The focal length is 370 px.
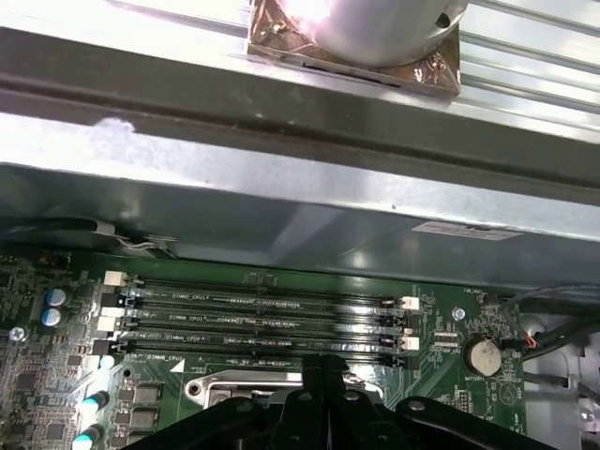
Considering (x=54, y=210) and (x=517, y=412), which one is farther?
(x=517, y=412)

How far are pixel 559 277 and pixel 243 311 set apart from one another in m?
0.159

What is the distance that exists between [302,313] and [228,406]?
0.099 meters

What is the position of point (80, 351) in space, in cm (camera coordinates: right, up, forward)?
(-10.3, -5.8, 17.4)

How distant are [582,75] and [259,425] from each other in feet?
1.231

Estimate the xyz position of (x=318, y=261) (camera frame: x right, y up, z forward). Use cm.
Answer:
(1.0, -1.5, 17.8)

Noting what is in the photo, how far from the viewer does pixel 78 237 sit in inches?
6.29

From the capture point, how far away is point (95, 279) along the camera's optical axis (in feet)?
0.597

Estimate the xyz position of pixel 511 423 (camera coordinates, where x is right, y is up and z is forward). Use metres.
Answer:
(0.124, -0.112, 0.213)

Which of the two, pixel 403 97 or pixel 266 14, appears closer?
pixel 266 14

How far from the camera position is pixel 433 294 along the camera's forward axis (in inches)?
8.59

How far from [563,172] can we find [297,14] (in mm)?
233

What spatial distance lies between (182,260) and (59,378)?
0.250ft

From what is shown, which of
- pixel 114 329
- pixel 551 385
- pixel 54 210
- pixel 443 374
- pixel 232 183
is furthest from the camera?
pixel 551 385

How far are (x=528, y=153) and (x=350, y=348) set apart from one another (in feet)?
0.514

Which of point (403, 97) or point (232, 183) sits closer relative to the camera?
point (232, 183)

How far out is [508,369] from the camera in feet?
0.719

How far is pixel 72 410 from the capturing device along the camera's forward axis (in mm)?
168

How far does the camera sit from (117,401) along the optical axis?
0.567 feet

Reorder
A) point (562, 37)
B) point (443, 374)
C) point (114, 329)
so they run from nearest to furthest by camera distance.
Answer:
1. point (114, 329)
2. point (443, 374)
3. point (562, 37)

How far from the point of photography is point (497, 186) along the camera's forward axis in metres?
0.062

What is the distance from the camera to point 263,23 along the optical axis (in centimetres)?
25.0

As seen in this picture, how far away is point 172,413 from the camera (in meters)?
0.177
